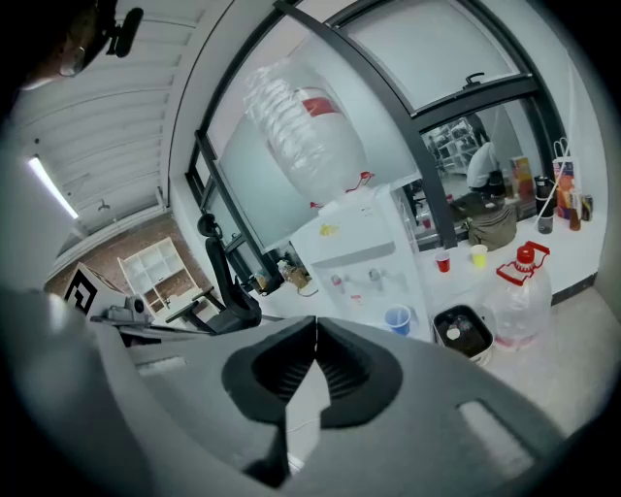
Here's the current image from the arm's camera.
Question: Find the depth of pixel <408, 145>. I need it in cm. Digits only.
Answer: 57

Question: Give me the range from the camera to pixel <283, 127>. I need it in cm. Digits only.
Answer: 32

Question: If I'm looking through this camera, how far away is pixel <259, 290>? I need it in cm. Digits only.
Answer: 156

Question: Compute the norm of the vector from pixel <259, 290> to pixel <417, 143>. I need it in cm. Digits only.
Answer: 181

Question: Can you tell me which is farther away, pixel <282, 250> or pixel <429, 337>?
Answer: pixel <282, 250>

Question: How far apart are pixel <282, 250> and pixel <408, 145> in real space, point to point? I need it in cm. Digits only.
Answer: 154

